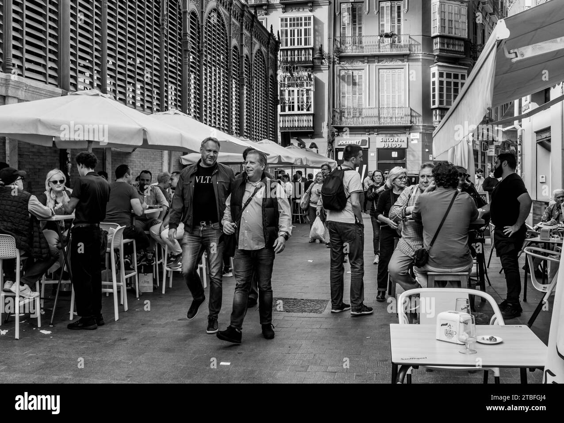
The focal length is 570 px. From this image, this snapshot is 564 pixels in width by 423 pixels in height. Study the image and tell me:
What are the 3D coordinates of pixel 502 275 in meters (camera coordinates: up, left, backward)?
(-1.10, -3.80, -9.88)

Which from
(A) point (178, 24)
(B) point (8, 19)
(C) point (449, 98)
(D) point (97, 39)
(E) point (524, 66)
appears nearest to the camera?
(E) point (524, 66)

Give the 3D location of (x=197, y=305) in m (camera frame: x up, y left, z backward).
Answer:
(-1.09, 0.97, -6.58)

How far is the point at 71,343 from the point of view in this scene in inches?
222

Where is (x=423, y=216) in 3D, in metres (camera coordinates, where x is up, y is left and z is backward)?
(-0.05, -1.34, -5.45)

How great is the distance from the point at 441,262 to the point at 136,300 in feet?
14.1

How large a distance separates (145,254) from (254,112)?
17.1 m

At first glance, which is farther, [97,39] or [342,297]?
[97,39]

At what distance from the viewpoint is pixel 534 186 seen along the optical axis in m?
16.3

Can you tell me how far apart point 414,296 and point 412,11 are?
33.0 meters

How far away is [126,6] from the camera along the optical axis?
43.4 feet

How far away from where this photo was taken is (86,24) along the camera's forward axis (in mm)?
11536

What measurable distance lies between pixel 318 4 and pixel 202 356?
33891 mm

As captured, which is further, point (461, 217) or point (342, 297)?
point (342, 297)

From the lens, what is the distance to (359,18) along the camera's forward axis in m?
35.9

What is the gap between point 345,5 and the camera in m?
35.9

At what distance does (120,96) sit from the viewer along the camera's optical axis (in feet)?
42.2

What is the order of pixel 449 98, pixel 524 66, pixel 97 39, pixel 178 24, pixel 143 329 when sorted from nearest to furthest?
pixel 524 66 < pixel 143 329 < pixel 97 39 < pixel 178 24 < pixel 449 98

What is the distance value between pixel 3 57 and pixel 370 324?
689 centimetres

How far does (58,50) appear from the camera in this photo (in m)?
10.5

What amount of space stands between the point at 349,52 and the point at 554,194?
90.9ft

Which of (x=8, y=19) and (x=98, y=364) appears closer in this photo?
(x=98, y=364)

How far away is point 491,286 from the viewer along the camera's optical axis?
882 cm
